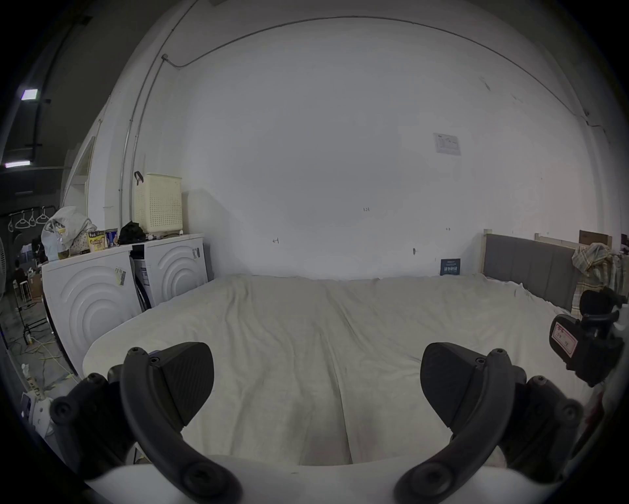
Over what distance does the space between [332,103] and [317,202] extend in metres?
0.781

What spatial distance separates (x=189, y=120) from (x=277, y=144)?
45.26 inches

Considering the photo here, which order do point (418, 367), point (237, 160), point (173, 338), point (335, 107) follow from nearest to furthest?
1. point (418, 367)
2. point (173, 338)
3. point (335, 107)
4. point (237, 160)

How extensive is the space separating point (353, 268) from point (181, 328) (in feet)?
3.447

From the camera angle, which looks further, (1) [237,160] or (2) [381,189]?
(1) [237,160]

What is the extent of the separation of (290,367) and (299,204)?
40.67 inches

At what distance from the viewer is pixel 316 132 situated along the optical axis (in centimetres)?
114.3

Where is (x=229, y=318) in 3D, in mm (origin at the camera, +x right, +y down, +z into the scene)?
(-341, 262, 669)

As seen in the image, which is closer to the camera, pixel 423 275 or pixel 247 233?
pixel 423 275

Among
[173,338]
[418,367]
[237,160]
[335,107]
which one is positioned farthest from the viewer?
[237,160]

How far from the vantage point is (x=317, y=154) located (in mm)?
1169

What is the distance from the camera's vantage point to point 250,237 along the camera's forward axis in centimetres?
134.8

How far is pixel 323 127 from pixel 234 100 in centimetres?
89.7

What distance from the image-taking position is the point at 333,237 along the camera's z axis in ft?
4.067

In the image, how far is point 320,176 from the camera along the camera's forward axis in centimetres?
119.2

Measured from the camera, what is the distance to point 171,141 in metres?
1.362

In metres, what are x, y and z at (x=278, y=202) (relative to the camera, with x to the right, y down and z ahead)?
(-0.256, -0.353, 1.270)

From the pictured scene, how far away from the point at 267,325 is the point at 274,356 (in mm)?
174

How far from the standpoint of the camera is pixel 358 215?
1.190 meters

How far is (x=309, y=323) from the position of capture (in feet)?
2.145

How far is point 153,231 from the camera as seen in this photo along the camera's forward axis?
39.80 inches

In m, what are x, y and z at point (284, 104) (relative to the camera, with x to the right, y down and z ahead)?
(-0.232, -1.141, 1.138)
